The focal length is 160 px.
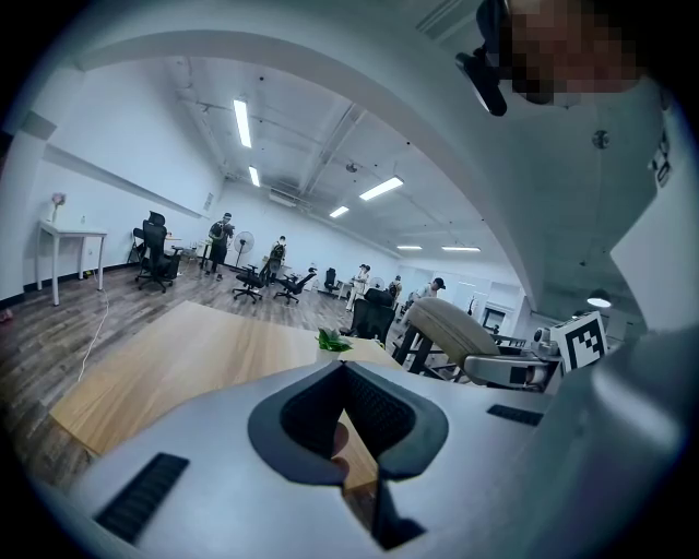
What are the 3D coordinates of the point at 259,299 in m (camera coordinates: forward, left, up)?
(3.264, 1.891, -0.433)

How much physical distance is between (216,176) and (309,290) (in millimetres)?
4940

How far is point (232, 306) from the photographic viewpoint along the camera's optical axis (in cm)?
246.1

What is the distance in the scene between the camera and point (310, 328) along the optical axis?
113.57 inches

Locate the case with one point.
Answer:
[465, 334]

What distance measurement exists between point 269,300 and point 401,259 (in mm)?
5382

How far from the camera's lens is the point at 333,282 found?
20.153ft

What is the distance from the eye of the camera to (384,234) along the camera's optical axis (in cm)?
628.5

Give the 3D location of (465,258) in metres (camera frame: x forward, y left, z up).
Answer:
(5.033, -4.125, 0.748)

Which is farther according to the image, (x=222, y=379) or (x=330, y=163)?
(x=330, y=163)

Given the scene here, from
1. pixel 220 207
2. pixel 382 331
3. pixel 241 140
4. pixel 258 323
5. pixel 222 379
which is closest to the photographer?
pixel 222 379

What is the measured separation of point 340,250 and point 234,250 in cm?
375.9

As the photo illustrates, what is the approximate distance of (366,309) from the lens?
6.278 ft

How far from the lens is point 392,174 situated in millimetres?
3294

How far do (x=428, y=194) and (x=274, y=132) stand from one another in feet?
12.188

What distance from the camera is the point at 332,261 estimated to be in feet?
20.268

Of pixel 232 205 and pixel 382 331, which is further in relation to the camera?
pixel 232 205

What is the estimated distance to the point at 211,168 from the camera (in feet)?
10.432
